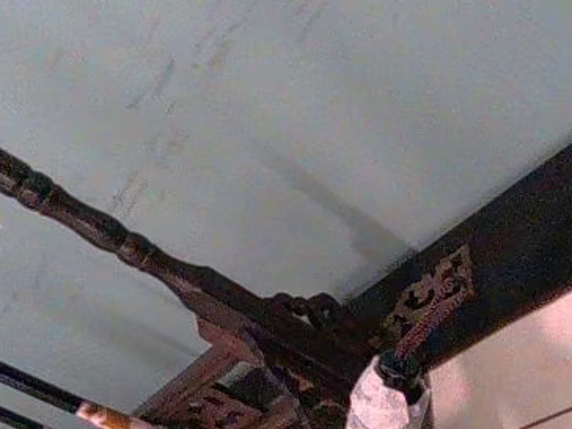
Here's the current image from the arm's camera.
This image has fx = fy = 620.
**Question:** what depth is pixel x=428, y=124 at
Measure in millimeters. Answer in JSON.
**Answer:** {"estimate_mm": 332}

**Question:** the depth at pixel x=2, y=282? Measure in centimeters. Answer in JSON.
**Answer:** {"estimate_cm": 45.6}

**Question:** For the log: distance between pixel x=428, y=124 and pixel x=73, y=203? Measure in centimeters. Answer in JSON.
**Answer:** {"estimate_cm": 19.0}

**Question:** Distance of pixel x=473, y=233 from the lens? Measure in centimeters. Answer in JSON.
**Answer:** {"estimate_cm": 34.7}

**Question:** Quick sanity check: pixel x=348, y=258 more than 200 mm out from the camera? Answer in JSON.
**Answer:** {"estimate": true}

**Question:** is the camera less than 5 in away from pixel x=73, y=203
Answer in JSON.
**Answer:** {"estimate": false}

